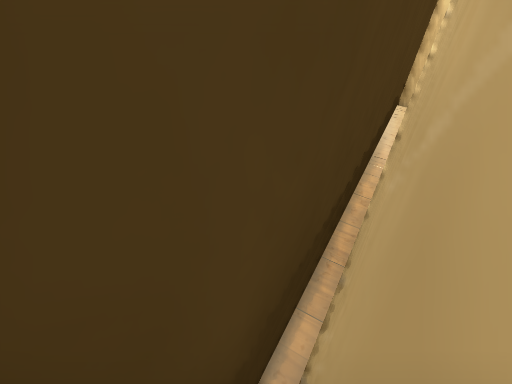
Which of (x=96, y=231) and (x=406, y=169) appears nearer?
(x=96, y=231)

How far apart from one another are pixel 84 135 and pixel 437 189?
0.102 metres

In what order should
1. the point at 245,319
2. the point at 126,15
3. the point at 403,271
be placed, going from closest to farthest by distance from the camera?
the point at 403,271 → the point at 126,15 → the point at 245,319

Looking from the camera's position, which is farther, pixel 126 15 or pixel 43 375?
pixel 43 375

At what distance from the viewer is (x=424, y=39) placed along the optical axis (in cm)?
267.0

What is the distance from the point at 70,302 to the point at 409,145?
0.762 ft

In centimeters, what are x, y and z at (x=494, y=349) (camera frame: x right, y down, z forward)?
(1.9, 1.2, 2.2)

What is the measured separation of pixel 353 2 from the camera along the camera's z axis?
300mm

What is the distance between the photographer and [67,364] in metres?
0.121

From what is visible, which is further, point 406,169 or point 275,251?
point 275,251

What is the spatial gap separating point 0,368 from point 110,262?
0.150 feet

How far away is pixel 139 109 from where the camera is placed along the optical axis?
0.107 meters

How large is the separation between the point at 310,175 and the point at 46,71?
37.0 cm

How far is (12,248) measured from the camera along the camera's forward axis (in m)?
0.084

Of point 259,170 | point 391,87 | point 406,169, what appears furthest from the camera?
point 391,87

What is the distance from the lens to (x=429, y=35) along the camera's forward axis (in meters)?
2.638

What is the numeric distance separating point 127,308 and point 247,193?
0.119m

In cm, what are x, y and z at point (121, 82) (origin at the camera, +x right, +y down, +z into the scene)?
(-4.6, -3.7, 9.6)

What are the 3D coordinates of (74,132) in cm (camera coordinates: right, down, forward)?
(-5.7, -1.9, 8.8)

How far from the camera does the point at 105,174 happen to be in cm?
10.4

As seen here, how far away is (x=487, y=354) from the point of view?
0.023 metres

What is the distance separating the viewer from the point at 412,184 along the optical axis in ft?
0.359

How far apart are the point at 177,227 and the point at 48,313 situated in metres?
0.068
